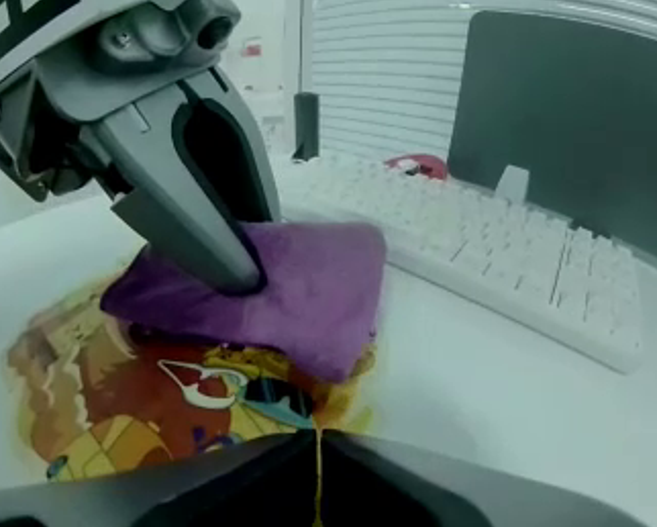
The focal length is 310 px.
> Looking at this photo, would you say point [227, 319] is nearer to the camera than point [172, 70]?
nope
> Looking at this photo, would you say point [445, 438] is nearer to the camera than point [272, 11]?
yep
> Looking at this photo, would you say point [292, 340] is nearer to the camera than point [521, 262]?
yep
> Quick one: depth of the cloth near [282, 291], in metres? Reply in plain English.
Its depth is about 0.142 metres.
